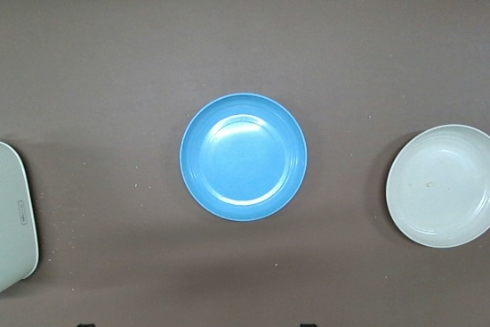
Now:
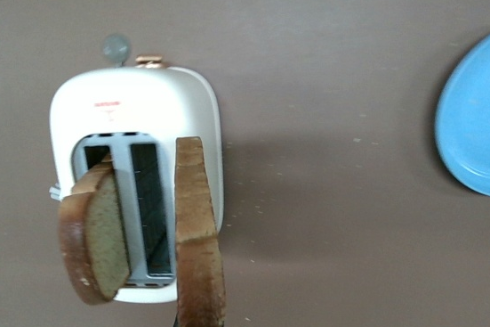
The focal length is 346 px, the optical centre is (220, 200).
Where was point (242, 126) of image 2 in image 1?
[49, 180]
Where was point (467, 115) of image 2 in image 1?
[206, 163]
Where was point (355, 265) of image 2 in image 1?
[155, 286]
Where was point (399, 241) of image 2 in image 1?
[185, 262]
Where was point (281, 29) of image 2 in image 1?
[68, 110]
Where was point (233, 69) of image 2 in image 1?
[38, 139]
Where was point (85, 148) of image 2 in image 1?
out of view
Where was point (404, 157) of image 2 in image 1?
[172, 196]
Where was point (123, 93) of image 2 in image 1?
out of view
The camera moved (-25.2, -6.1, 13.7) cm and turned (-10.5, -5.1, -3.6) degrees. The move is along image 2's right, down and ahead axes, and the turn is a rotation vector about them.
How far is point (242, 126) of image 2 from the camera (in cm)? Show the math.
In image 1: (49, 180)
Lens distortion: small
Corrected for the turn = (49, 180) rotated by (10.5, 5.1, 3.6) degrees = (85, 107)
Shift in x = 85 - 242 = -157 px
Pixels from centre = 85 - 220 = -135 px
Depth = (focal length · move right - pixels from centre · move ahead) / shift = (346 · (-25.2) - (-135) · 13.7) / (-157) = (-8719.2 - (-1849.5)) / (-157) = -6869.7 / (-157) = 43.8 cm
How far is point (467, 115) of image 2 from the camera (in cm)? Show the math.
In image 1: (206, 163)
Lens distortion: small
Corrected for the turn = (206, 163) rotated by (10.5, 5.1, 3.6) degrees = (241, 97)
Shift in x = 241 - 467 = -226 px
Pixels from centre = 241 - 220 = 21 px
Depth = (focal length · move right - pixels from centre · move ahead) / shift = (346 · (-25.2) - 21 · 13.7) / (-226) = (-8719.2 - 287.7) / (-226) = -9006.9 / (-226) = 39.9 cm
